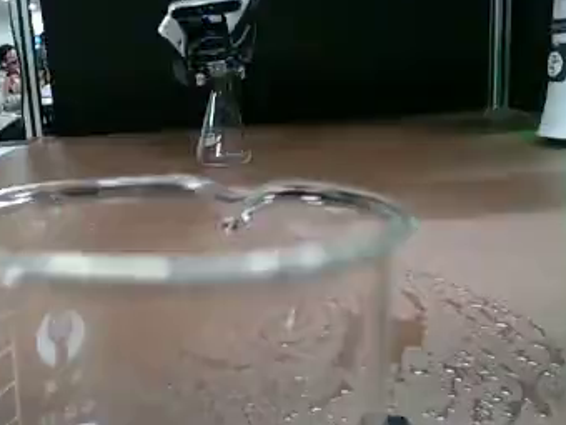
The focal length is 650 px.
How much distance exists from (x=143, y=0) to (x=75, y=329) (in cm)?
150.2

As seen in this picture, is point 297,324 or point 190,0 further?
point 190,0

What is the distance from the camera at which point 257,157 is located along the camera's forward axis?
1.042 meters

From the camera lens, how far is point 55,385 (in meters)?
0.129

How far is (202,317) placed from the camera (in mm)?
135

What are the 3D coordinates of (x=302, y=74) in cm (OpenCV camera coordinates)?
(4.4, -34.1, 160.7)

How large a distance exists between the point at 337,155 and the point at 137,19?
2.472 ft

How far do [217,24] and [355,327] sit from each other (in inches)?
32.76

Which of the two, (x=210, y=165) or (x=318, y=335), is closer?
(x=318, y=335)

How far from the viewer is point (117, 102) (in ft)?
5.096

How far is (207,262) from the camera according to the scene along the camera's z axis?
13.7 centimetres

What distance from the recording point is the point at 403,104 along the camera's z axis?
1.663 meters

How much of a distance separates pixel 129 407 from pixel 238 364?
0.082ft

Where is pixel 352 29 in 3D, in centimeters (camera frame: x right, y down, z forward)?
(16.5, -44.8, 160.0)

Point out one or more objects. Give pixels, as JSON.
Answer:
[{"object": "beaker", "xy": [163, 369]}]

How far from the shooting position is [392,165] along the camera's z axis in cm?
90.4

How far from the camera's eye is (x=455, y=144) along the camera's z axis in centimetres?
107.7

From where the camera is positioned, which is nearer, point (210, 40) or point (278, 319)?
point (278, 319)
